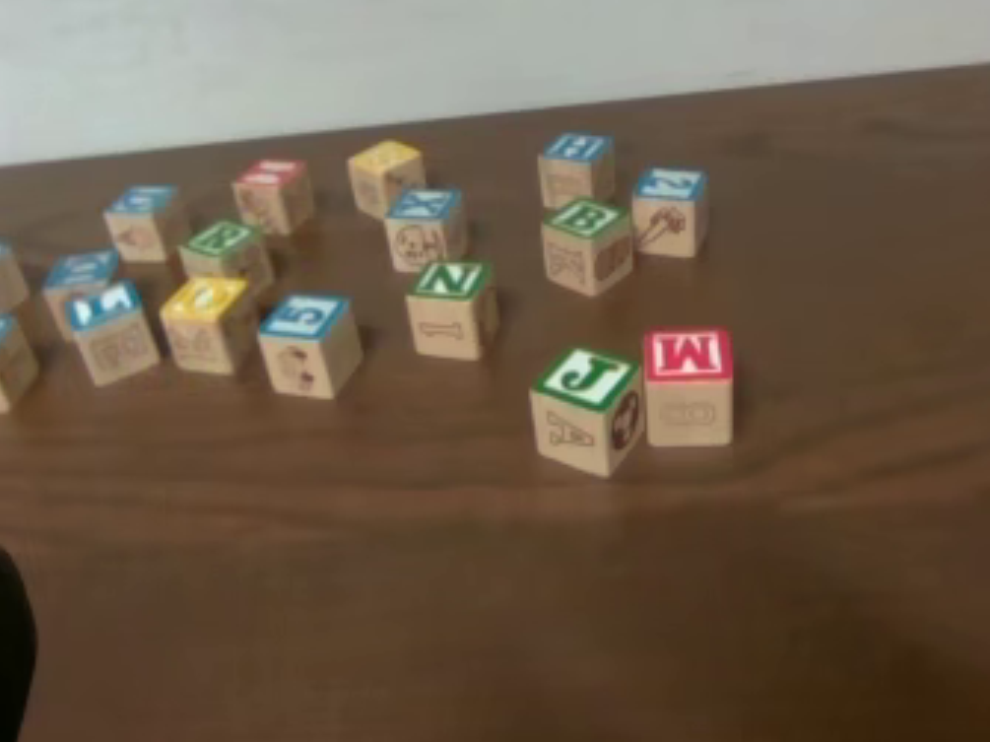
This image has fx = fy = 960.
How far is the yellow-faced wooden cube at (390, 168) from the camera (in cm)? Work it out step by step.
Physical size ≈ 4.0 cm
Edges: (356, 196), (414, 150)
Apparent size = √((414 - 356)² + (196 - 150)²) = 74 px
Depth = focal length · physical size / apparent size = 960 · 4.0 / 74 = 51.9 cm
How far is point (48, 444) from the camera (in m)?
0.392
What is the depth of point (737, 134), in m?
0.545
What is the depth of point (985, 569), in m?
0.281
